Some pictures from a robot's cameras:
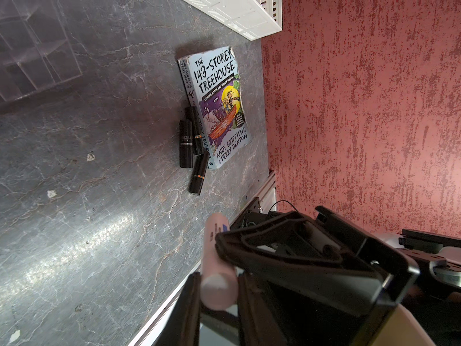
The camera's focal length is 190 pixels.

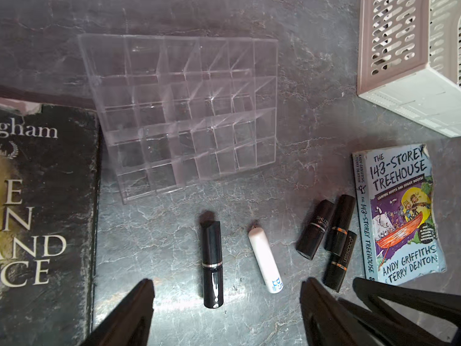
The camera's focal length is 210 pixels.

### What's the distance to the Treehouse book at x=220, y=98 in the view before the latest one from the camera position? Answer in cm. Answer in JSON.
{"estimate_cm": 38.1}

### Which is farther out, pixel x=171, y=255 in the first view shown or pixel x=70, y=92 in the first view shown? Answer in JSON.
{"estimate": "pixel x=171, y=255 in the first view shown"}

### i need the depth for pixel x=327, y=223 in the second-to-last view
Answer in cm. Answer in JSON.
{"estimate_cm": 15.0}

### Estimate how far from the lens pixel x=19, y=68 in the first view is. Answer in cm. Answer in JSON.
{"estimate_cm": 15.2}

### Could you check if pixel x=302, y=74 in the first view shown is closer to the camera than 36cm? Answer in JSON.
{"estimate": false}

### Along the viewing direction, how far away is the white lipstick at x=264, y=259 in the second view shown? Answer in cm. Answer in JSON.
{"estimate_cm": 23.2}

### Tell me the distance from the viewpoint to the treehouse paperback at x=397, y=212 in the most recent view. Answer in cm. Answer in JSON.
{"estimate_cm": 32.5}

